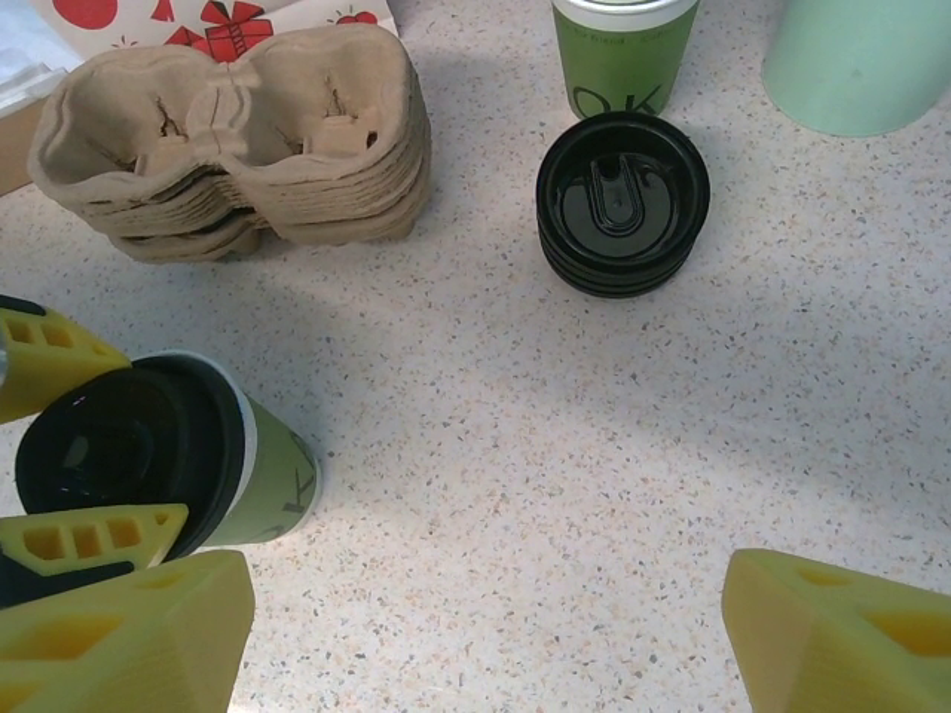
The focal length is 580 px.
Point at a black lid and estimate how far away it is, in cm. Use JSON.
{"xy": [621, 193], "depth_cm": 32.0}
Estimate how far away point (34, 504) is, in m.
0.211
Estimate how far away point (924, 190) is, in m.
0.337
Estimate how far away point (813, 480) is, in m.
0.294
